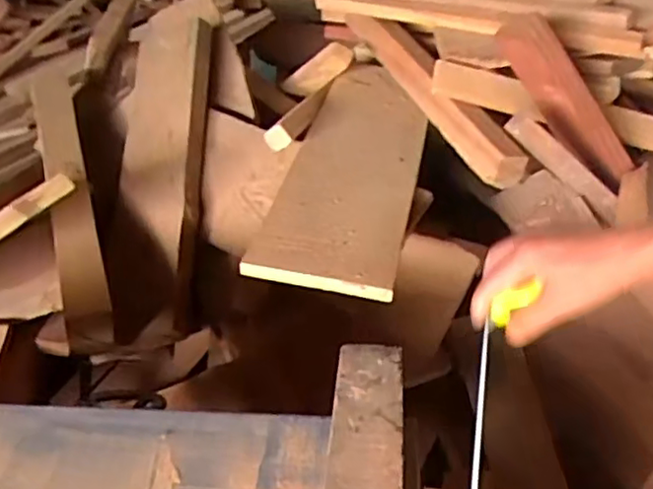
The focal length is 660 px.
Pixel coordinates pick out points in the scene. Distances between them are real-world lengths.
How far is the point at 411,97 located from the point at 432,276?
1.623ft

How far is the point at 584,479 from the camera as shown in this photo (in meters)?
1.227

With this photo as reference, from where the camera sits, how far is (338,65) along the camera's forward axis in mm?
1615

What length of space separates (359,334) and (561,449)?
433 mm

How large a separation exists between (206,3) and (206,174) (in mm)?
702

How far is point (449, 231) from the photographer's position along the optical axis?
1.568 m

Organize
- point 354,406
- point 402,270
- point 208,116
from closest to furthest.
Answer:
point 354,406 < point 402,270 < point 208,116

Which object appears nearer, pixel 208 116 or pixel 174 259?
pixel 174 259

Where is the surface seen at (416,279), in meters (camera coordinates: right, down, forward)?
(0.158, 0.061, 1.147)

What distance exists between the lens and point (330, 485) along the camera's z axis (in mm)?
581

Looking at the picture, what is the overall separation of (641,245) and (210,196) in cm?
97.2

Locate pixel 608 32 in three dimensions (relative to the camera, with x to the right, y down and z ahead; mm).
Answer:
(582, -439, 1354)

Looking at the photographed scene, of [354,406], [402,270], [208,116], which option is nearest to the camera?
[354,406]

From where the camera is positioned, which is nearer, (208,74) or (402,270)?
(402,270)

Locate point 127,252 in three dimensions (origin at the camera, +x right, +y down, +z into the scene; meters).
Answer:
(-0.375, 0.016, 1.235)

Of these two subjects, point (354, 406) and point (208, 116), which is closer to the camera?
point (354, 406)

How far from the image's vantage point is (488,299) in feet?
1.886

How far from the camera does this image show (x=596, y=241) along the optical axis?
1.738 feet

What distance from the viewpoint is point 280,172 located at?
4.282ft

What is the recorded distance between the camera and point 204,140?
4.608ft

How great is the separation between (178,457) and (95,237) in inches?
26.44

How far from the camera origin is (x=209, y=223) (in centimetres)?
131.8

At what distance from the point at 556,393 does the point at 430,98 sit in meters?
0.644
